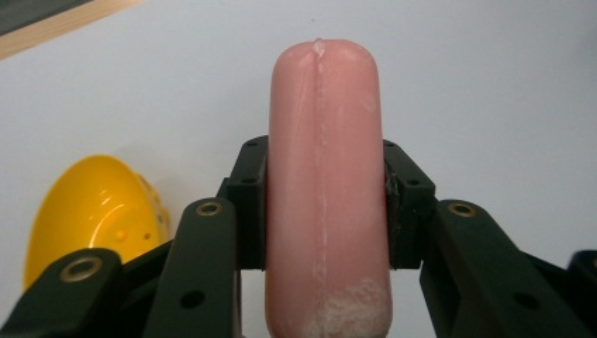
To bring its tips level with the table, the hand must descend 135 mm.
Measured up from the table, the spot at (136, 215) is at 27 mm.
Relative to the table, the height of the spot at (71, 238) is 40 mm.
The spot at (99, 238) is 27 mm above the table.
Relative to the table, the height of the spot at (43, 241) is 54 mm.
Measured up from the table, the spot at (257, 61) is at 0 mm.
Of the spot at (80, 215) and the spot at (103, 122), the spot at (80, 215) is higher.
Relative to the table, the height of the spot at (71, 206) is 47 mm.
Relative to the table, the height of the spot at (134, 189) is 39 mm.
